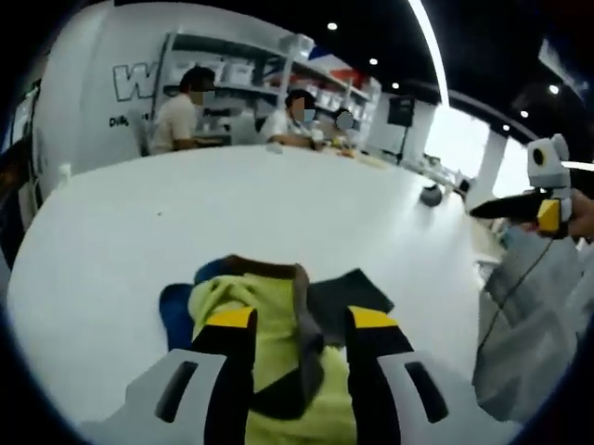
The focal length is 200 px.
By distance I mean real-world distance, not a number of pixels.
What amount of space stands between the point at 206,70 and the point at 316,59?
314.4cm

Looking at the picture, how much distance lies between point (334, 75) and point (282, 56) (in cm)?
216.0

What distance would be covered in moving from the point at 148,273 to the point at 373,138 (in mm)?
5448

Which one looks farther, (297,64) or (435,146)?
(435,146)

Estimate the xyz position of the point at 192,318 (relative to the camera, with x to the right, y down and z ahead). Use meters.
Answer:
(-0.114, 0.101, 0.167)

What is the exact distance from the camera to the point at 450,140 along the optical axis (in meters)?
3.668

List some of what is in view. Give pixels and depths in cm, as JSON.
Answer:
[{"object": "garment", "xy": [278, 352], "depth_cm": 13.8}]

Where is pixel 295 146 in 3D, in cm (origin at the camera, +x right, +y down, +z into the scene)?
(-3.9, -51.0, 126.2)

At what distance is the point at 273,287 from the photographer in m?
0.199

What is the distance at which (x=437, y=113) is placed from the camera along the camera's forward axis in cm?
374.9

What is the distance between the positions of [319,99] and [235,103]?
1325mm

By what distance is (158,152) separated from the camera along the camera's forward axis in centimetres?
95.2

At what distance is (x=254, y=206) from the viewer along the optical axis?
0.430 metres

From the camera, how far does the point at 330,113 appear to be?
334.9 cm

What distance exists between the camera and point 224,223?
349mm

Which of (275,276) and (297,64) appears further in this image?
(297,64)

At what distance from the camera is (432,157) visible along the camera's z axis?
3.076m

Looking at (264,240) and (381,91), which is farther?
(381,91)
